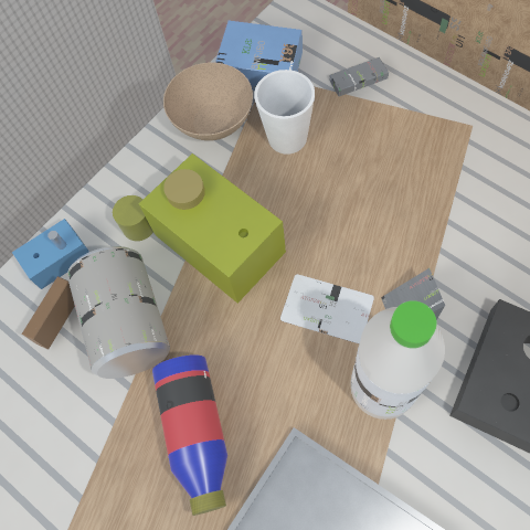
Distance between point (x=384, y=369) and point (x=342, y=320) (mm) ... 176
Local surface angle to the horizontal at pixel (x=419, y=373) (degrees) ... 64
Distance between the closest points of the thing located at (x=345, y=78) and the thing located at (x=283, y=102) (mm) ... 59
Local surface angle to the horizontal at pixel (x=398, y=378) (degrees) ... 64
